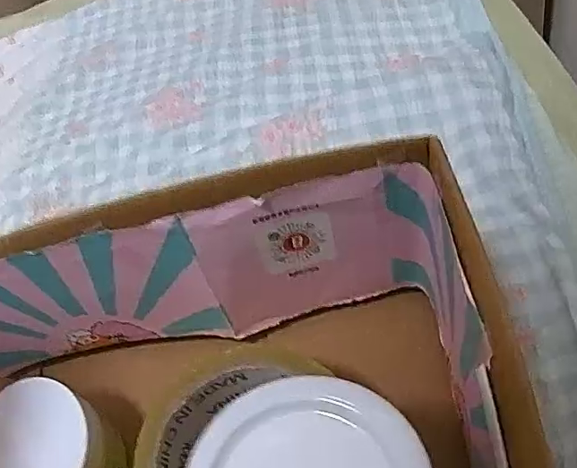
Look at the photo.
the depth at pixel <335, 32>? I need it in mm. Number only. 401
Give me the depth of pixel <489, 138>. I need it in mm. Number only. 305
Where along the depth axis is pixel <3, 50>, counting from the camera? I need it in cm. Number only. 53.5
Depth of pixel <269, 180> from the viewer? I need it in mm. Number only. 193
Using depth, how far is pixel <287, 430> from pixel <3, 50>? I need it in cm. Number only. 57.8
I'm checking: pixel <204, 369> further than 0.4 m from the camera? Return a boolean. False
